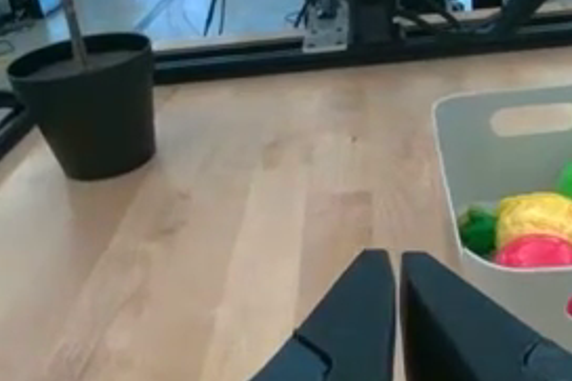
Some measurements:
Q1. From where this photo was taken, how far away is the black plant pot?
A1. 21.0 inches

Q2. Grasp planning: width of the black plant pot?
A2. 3.7 inches

